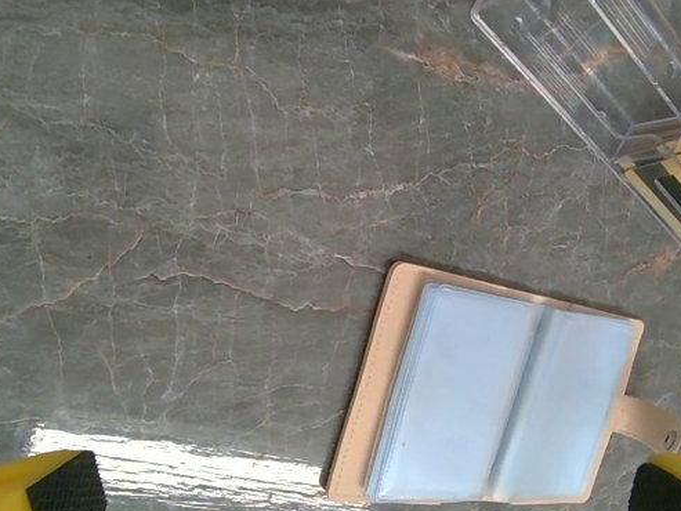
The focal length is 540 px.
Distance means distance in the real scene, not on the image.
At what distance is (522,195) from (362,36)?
0.320 feet

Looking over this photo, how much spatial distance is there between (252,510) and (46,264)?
12.2 cm

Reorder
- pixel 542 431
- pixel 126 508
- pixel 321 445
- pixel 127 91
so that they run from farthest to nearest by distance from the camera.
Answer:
pixel 542 431 → pixel 321 445 → pixel 126 508 → pixel 127 91

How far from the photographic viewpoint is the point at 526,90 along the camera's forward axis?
228 mm

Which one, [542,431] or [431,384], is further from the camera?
[542,431]

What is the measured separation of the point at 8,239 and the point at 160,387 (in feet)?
0.224

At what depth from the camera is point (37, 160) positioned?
0.166 m

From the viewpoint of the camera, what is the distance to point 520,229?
24.0cm

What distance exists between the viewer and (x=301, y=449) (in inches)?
8.59

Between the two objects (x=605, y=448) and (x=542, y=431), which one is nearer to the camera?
(x=542, y=431)

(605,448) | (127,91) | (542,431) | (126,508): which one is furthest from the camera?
(605,448)

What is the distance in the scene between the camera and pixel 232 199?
19.0 centimetres

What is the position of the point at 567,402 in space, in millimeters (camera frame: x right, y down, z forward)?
(111, 72, 260)

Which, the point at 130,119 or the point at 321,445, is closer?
the point at 130,119

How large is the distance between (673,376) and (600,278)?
0.305 feet

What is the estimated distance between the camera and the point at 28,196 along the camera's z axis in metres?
0.167

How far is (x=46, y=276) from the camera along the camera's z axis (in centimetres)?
17.3

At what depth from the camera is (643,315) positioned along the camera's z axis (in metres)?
0.282

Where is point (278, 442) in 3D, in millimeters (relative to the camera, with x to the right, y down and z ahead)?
(-25, 74, 214)

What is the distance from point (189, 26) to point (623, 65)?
190 millimetres

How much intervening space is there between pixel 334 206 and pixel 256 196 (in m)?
0.030

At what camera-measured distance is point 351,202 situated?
20.7cm

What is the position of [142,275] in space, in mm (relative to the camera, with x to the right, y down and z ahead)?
(-66, 7, 183)
